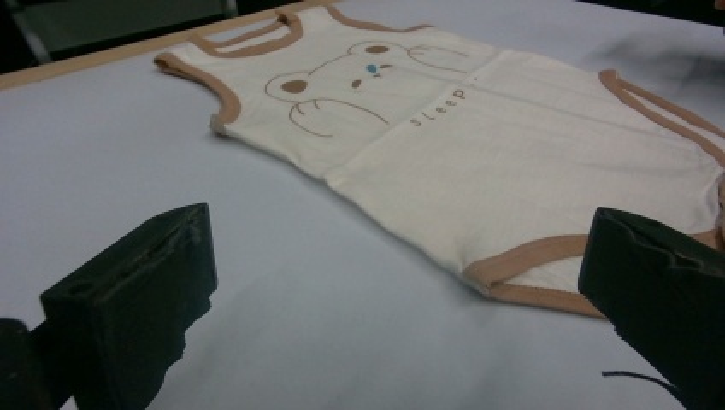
Taking point (643, 315) as the closer one, how much farther is point (339, 58)?
(a) 0.58 meters
(b) 0.28 meters
(c) 1.21 meters

b

Taking point (664, 366) as the closer one, how much farther is point (537, 57)?
(a) 0.16 meters
(b) 0.29 meters

b

Taking point (267, 168) as the closer one, how much farther is point (74, 108)?
(a) 0.23 meters
(b) 0.05 meters
(c) 0.11 meters

b

camera to point (226, 26) distance pls
(a) 2.26 meters
(b) 0.49 meters
(c) 0.81 meters
(d) 1.36 meters

b

